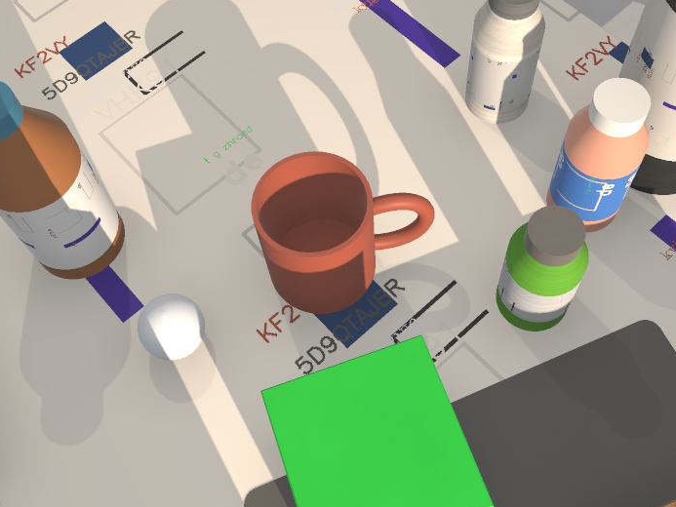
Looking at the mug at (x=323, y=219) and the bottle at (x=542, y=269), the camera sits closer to the bottle.
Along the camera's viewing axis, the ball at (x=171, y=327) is 49.1 cm out.
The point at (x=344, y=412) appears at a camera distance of 41.4 cm.
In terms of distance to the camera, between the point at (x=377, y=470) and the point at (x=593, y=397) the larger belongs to the point at (x=593, y=397).
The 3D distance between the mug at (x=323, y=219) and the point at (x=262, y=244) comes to 8.4 cm.
